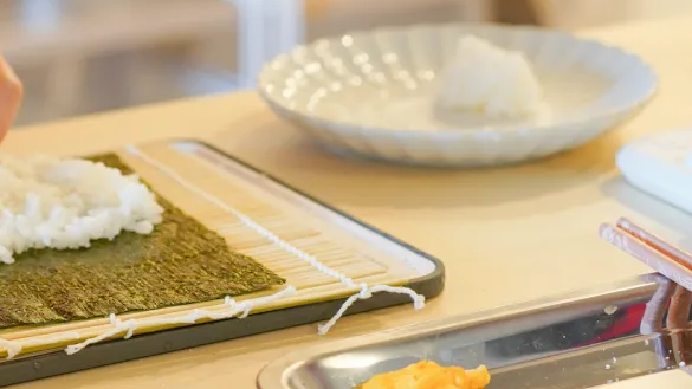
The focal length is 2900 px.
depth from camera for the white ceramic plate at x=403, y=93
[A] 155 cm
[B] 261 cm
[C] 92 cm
A
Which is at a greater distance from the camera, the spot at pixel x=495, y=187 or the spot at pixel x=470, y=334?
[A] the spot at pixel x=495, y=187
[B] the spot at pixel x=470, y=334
A
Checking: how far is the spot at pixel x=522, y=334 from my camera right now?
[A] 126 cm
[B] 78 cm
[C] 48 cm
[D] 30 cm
A
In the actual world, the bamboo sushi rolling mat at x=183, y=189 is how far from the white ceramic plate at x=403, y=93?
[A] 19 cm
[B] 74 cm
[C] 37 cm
A
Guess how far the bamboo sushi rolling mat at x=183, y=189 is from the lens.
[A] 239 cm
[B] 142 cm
B
